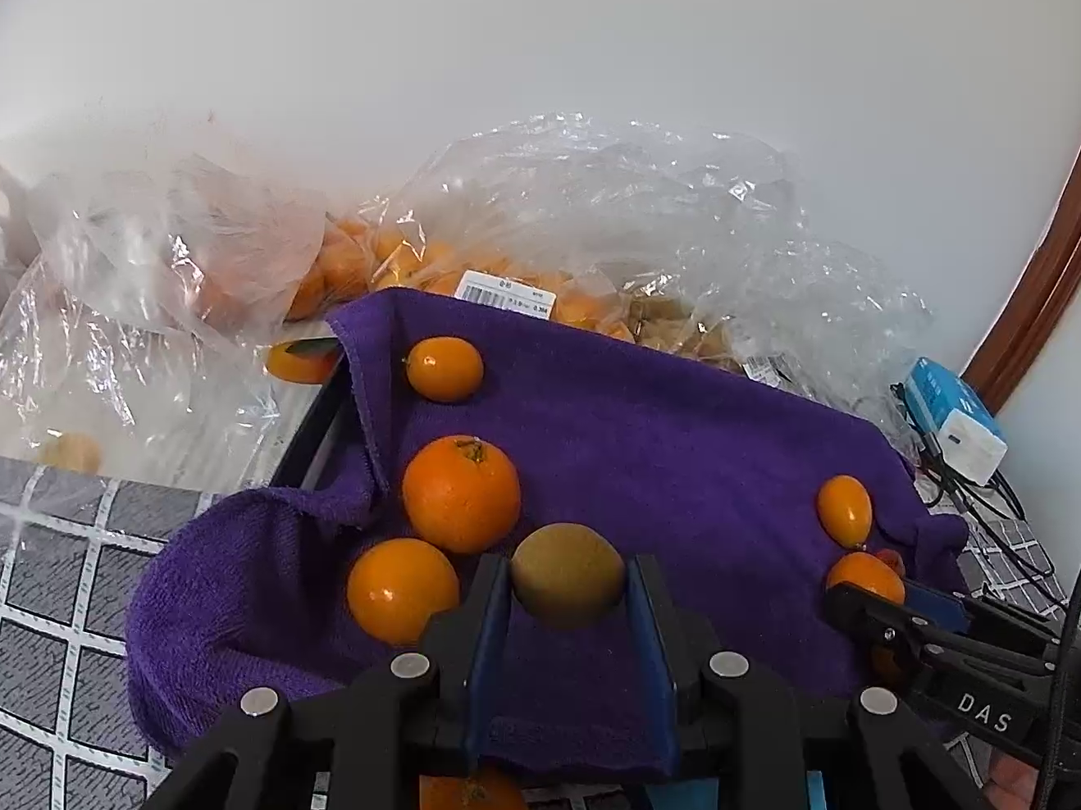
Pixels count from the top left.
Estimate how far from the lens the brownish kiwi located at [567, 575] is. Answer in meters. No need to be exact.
About 0.11 m.
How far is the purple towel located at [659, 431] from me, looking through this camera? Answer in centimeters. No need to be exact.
About 27 cm.
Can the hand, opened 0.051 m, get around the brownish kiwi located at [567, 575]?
Yes.
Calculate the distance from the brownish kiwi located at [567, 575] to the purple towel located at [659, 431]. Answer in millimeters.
About 172 mm.
